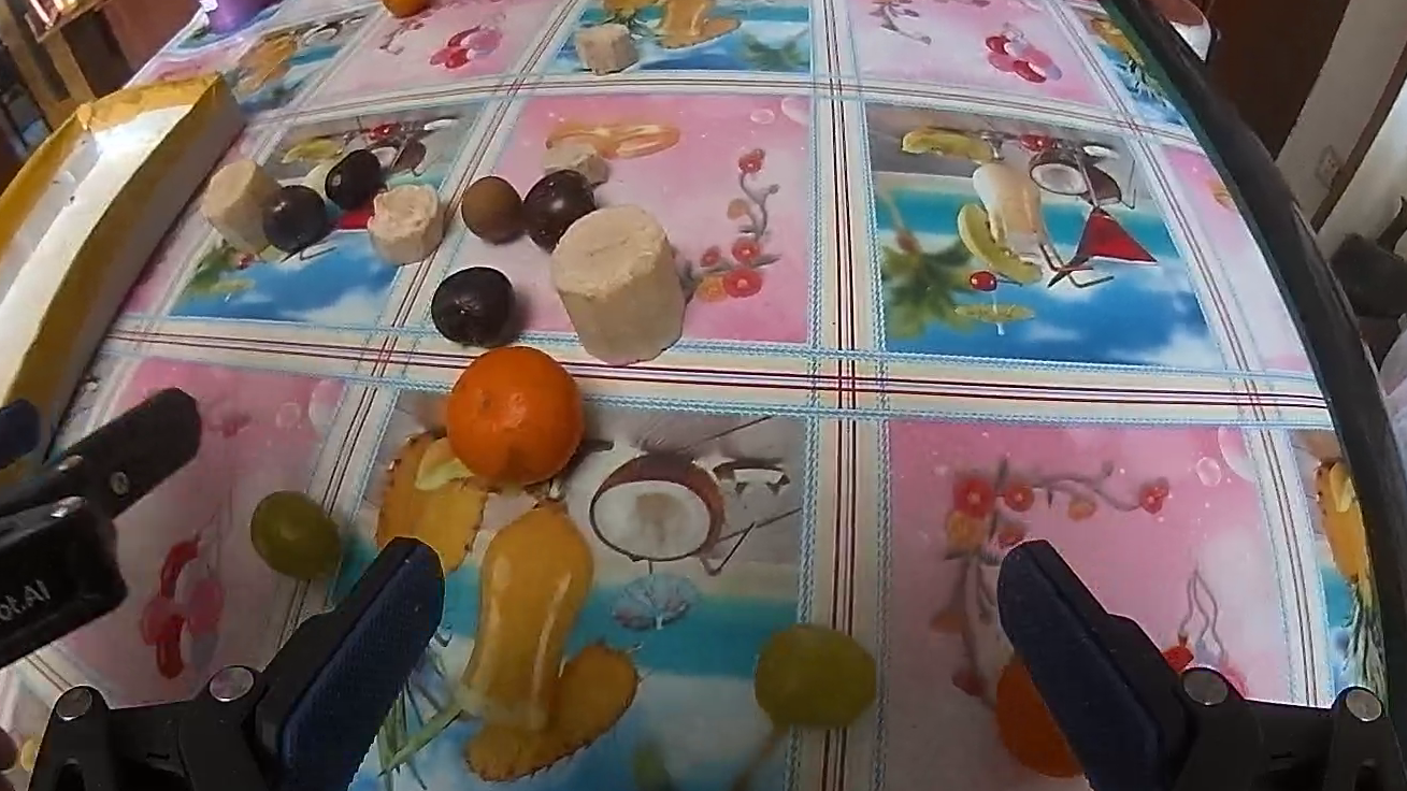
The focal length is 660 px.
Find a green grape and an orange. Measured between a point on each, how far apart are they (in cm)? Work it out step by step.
Green grape: pixel (296, 534), depth ≈ 14.0 cm
Orange: pixel (513, 416), depth ≈ 14.9 cm
Gap in the image plane ≈ 6.8 cm
Depth gap = 14.9 - 14.0 = 0.9 cm
Total distance = √(gap in the image plane² + depth gap²) = √(6.8² + 0.9²) = 6.9 cm
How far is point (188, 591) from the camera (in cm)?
14.4
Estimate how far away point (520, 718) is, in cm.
13.0
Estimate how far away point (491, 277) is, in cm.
18.7
